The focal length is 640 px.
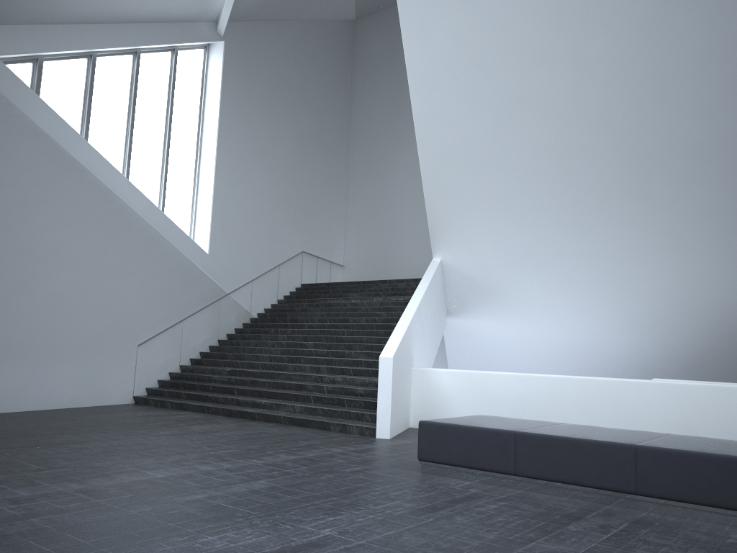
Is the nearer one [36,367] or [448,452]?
[448,452]

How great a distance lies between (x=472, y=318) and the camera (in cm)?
1682

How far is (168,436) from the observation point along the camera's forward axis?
356 inches

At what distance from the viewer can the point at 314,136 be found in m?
22.4

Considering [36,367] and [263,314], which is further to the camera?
[263,314]

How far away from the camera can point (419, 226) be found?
74.3ft

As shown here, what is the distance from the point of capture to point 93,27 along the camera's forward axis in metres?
13.0

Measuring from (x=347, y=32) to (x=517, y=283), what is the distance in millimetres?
14949

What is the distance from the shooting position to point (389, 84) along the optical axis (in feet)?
79.8

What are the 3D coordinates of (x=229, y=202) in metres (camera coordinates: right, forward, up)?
(-3.80, 17.52, 2.03)

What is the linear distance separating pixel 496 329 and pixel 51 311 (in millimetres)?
10343

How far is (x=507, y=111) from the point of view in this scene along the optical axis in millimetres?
11361

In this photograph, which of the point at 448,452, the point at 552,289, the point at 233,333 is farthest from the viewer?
the point at 233,333

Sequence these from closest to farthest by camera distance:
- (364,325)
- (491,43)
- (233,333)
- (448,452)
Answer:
(448,452) → (491,43) → (364,325) → (233,333)

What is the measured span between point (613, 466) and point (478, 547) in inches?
82.9

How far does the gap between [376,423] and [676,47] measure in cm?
694

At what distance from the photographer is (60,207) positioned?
12.2 metres

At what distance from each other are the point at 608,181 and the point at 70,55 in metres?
10.9

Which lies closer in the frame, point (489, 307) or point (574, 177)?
point (574, 177)

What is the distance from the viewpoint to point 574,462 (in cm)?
603

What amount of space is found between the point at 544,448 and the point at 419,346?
651cm

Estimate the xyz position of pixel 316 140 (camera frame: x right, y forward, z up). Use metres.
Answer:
(-1.84, 22.50, 4.81)

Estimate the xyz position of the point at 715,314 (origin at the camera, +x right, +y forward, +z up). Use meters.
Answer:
(6.43, 11.84, -0.70)
